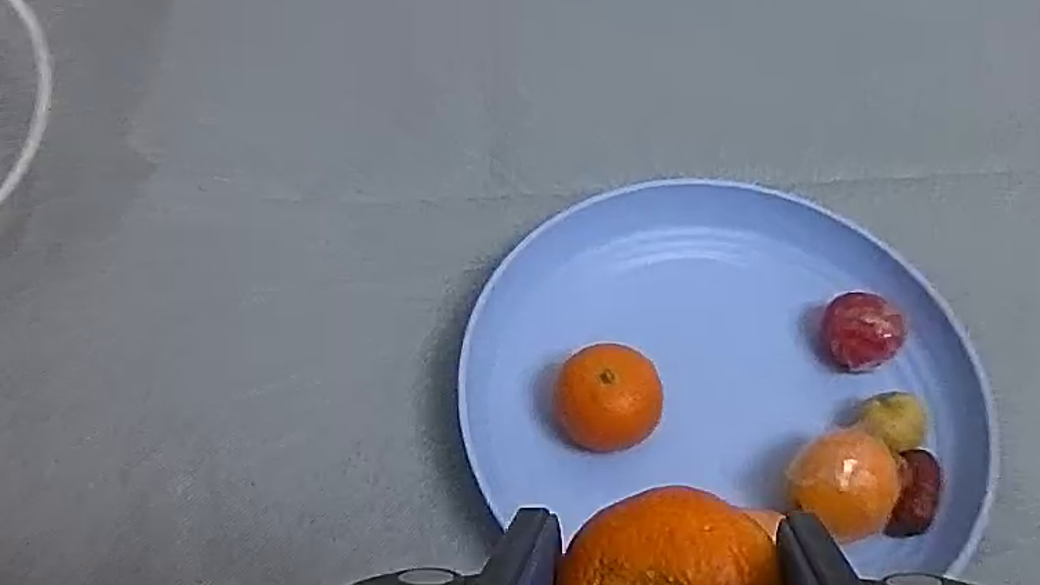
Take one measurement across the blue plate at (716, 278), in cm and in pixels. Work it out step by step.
Real span ≈ 19.9 cm
Edges: (464, 334), (992, 403)
Apparent span = √((992 - 464)² + (403 - 334)²) = 532 px
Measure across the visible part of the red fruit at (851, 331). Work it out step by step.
Real span ≈ 3.3 cm
Edges: (821, 331), (906, 331)
Apparent span = 906 - 821 = 85 px
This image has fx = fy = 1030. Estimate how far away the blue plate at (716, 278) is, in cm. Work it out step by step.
Distance = focal length · real span / apparent span = 1030 · 19.9 / 532 = 38.5 cm
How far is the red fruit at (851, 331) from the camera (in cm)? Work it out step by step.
Distance = focal length · real span / apparent span = 1030 · 3.3 / 85 = 40.0 cm
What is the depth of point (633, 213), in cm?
40.5
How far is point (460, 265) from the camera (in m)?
0.398
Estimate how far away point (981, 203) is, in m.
0.472
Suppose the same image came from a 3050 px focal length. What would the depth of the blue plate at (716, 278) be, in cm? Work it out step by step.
Distance = focal length · real span / apparent span = 3050 · 19.9 / 532 = 114.1 cm
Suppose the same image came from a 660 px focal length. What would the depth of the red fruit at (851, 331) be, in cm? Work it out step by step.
Distance = focal length · real span / apparent span = 660 · 3.3 / 85 = 25.6 cm
